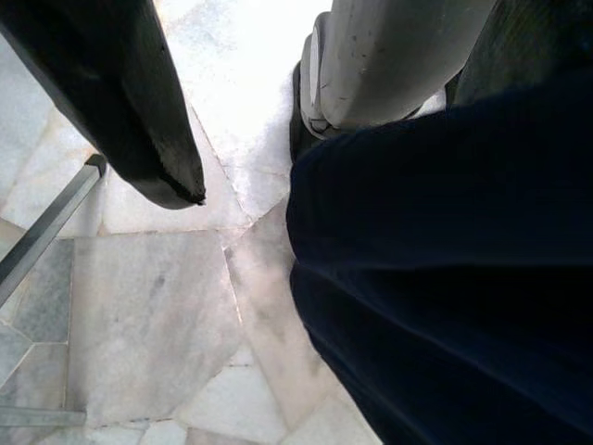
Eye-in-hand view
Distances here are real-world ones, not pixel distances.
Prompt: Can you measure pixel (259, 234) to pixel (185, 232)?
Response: 12.0 centimetres

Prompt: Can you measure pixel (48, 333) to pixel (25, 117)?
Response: 34.0 centimetres

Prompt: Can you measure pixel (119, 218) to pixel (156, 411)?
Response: 32.8 centimetres

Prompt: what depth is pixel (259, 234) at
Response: 60.8 centimetres

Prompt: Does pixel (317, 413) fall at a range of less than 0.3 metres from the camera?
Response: no

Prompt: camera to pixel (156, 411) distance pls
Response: 61.7 centimetres

